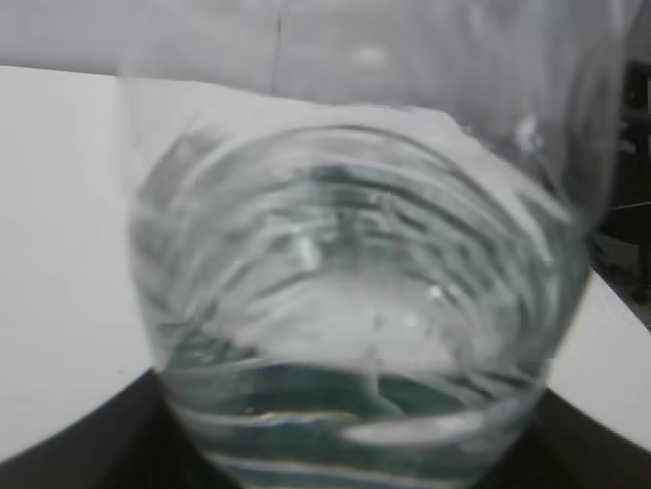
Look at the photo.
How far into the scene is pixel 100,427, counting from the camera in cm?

7.7

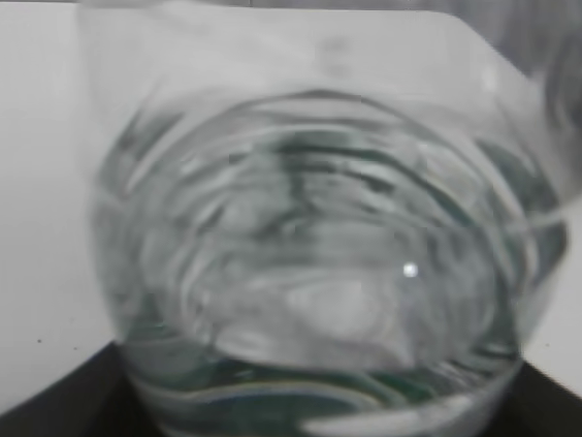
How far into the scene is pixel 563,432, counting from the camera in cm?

6.8

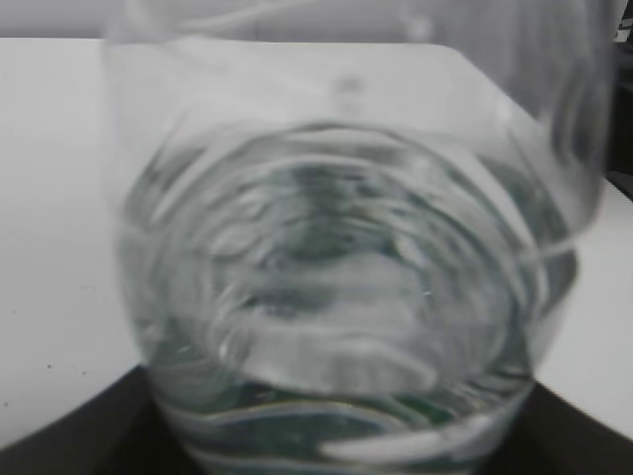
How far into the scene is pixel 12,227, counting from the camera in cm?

22.2

